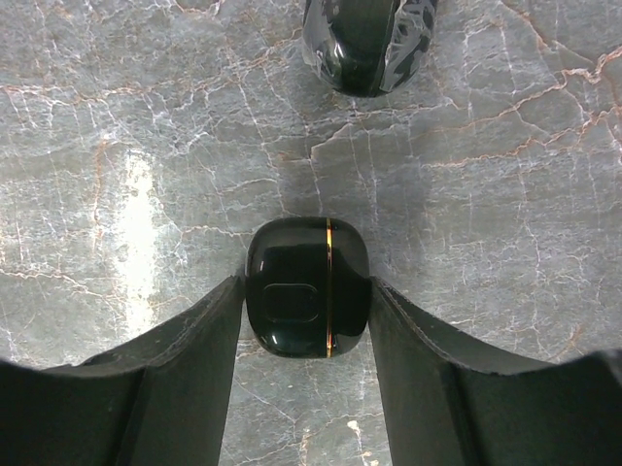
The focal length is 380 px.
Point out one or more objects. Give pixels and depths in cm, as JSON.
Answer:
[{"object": "glossy black charging case", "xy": [306, 288], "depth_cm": 13.0}]

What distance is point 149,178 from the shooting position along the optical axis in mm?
141

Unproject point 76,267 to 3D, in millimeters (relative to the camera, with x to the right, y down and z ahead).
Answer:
(-93, 13, 150)

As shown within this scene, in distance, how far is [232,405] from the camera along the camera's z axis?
0.551 ft

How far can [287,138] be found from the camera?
13.9cm

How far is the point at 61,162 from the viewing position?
0.139 meters

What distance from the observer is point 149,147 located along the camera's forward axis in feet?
0.455

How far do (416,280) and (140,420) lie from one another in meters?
0.119

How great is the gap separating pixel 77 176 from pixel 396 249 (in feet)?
0.409

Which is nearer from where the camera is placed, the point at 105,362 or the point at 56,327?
the point at 105,362

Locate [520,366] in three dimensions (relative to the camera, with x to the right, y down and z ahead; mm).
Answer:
(37, 23, 65)

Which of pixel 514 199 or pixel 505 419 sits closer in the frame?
pixel 505 419

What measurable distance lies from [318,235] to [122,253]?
3.10 inches

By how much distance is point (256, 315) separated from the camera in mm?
134

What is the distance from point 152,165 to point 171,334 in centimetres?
7.5

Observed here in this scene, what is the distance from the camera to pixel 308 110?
137mm

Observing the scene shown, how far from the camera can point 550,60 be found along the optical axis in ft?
0.440

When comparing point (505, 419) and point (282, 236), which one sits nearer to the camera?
point (505, 419)
